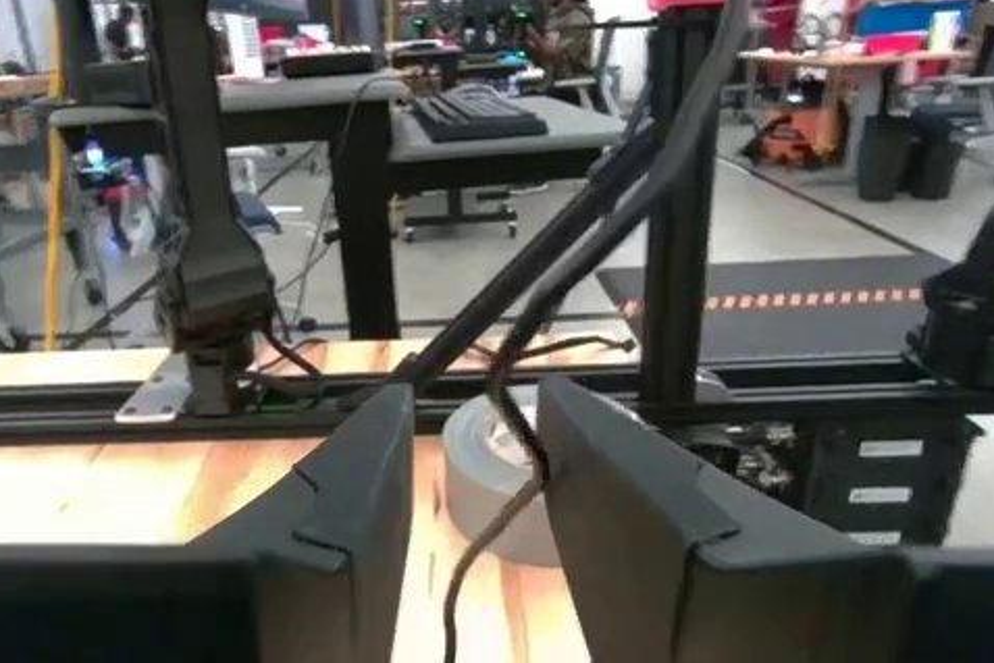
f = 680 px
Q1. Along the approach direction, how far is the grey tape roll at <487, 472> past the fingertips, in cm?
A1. 25.6 cm.

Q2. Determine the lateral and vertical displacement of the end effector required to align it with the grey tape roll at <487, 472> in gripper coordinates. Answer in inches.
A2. 1.2 in to the right, 7.5 in down.

